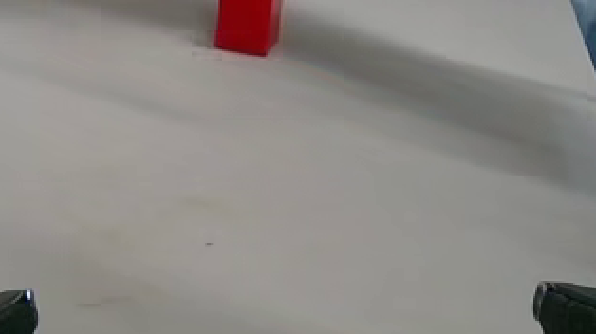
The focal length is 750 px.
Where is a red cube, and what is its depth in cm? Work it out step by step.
Location: (251, 10)
Opposite edges: (219, 6), (279, 13)
Apparent size = sqrt((279 - 219)**2 + (13 - 6)**2) = 60 px
Real size ~ 3.5 cm
Distance = focal length * real size / apparent size = 750 * 3.5 / 60 = 43.8 cm
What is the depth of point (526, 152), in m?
0.38
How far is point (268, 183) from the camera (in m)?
0.33
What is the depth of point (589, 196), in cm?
34.6
